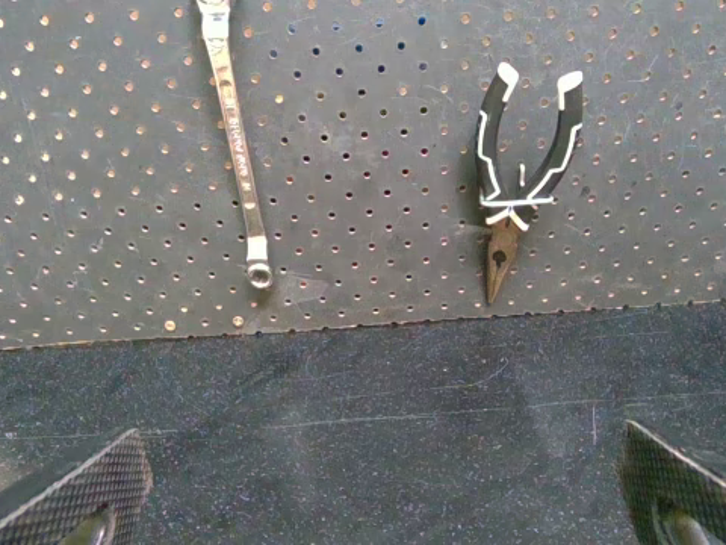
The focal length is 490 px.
Question: What's the z-distance of the surface at [480, 144] from the camera? [inches]
Answer: 11.7

Question: Estimate the extra distance from the camera to the surface at [418, 255] compared with the surface at [354, 504]. [inches]
Answer: 4.2

Question: the surface at [124, 453] vs the surface at [182, 79], which is further away
Answer: surface at [182, 79]

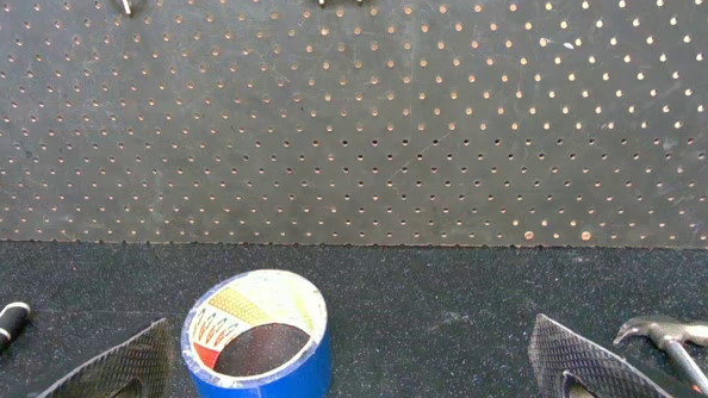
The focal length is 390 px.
Question: What's the z-distance of the surface at [336, 137] from the camera? [inches]
Answer: 13.2

